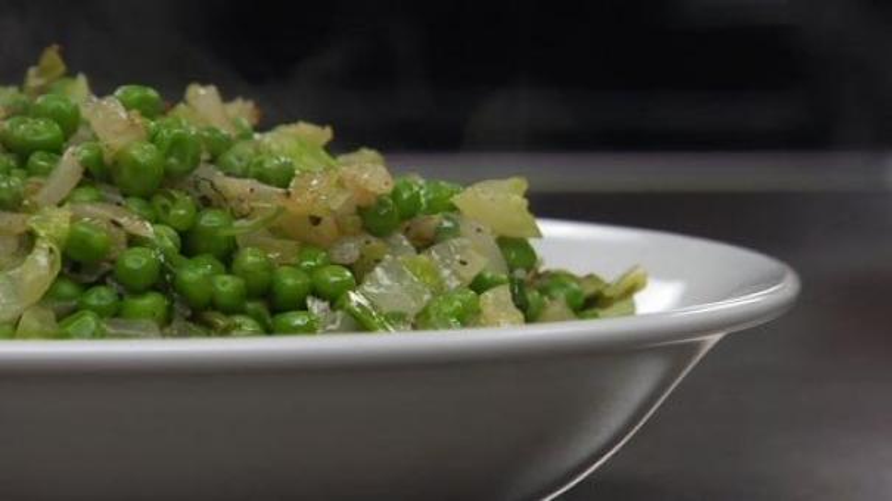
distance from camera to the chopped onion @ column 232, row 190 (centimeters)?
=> 50.3 centimeters
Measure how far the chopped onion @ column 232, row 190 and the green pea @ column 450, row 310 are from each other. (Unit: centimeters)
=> 4.7 centimeters
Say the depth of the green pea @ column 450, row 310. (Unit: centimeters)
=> 48.7 centimeters
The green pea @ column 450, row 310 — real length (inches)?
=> 0.4 inches
